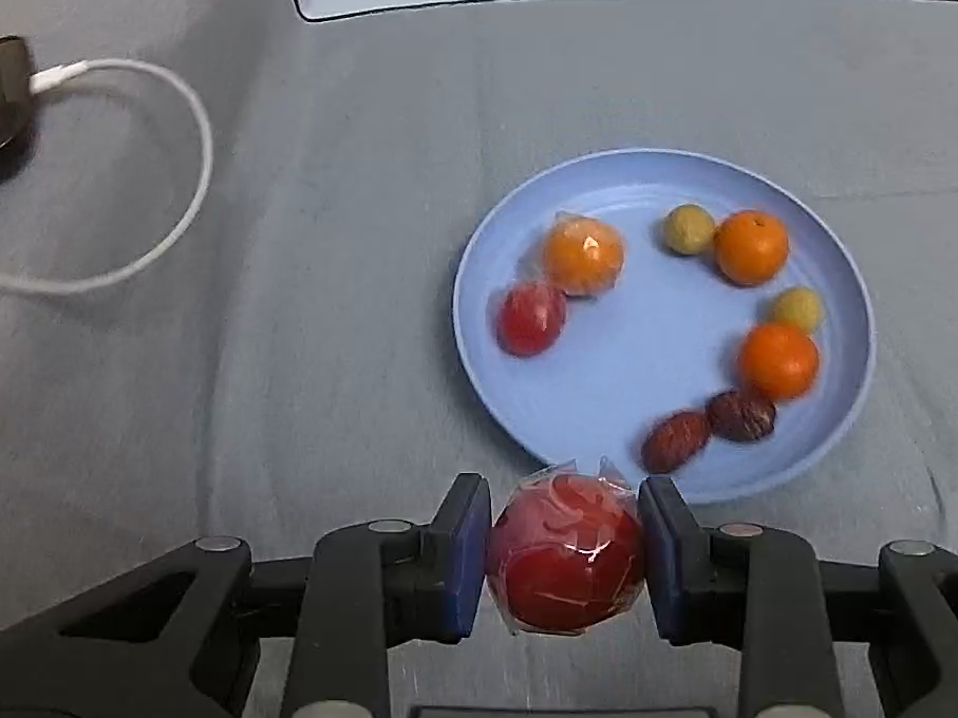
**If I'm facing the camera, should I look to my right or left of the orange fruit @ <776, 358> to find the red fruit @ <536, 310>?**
Right.

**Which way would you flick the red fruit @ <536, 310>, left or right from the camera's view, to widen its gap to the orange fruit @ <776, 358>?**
Left.

